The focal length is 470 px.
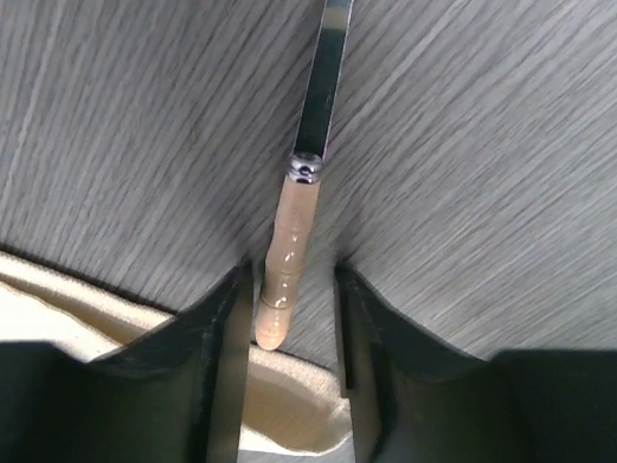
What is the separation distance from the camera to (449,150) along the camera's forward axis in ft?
0.386

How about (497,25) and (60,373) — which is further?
(497,25)

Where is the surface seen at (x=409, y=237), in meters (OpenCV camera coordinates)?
(0.030, 0.002, 0.137)

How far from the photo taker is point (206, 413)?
0.268 ft

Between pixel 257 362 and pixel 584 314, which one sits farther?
pixel 257 362

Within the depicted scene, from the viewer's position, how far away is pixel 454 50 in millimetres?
101

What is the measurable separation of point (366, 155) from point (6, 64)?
9.0 centimetres

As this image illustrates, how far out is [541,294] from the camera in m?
0.151

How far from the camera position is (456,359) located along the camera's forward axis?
0.254ft

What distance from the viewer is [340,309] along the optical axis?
5.40 inches

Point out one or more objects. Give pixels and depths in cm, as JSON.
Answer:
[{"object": "spoon", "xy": [285, 237], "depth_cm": 12.9}]

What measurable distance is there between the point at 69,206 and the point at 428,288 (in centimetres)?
11.4

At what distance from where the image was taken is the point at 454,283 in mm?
149

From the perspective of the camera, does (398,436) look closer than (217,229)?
Yes

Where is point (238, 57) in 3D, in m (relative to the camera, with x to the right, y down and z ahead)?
(-0.016, -0.040, 0.104)

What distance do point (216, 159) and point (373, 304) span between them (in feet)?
0.182

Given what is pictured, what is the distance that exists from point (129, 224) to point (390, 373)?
98 millimetres

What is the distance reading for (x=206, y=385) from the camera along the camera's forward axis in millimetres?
81
